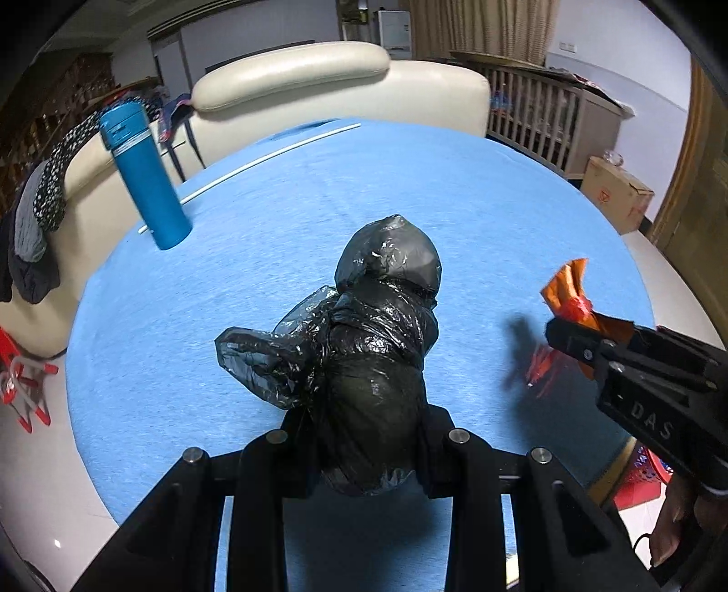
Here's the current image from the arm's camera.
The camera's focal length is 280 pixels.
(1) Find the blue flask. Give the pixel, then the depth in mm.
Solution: (141, 173), 201 mm
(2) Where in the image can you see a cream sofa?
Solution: (319, 91)
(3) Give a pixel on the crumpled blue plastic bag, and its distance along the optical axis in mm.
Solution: Not visible.
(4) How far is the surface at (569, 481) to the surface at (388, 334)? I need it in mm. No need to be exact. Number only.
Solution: 71
